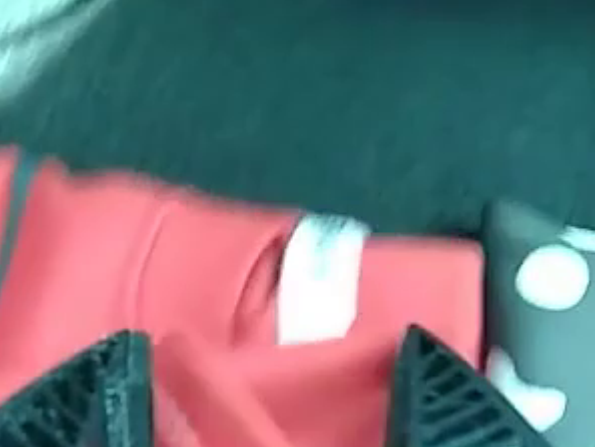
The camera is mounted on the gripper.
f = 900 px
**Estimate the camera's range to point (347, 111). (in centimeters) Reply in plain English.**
The camera is 18.0 cm from point (347, 111).

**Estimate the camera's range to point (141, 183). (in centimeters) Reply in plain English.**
The camera is 16.8 cm from point (141, 183).

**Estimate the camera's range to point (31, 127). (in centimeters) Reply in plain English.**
The camera is 16.5 cm from point (31, 127).

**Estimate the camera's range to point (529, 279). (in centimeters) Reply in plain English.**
The camera is 16.4 cm from point (529, 279).

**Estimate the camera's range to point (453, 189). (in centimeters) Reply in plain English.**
The camera is 18.3 cm from point (453, 189).

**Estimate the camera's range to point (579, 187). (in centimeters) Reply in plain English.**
The camera is 19.0 cm from point (579, 187).

